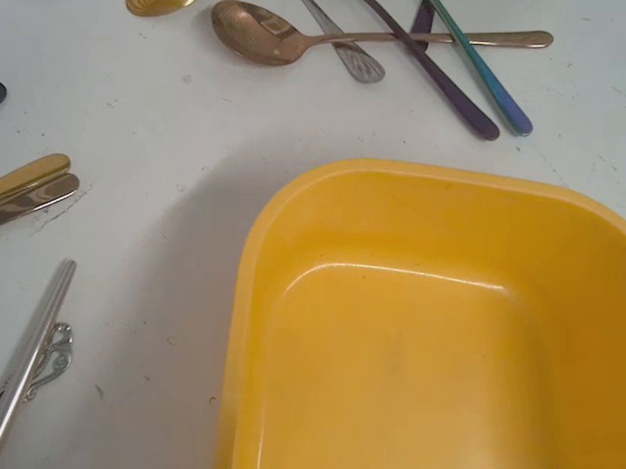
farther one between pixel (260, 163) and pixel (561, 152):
Pixel (561, 152)
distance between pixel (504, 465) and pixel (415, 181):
119 millimeters
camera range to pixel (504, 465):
235 millimeters
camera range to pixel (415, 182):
219 millimeters
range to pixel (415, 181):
219 millimeters
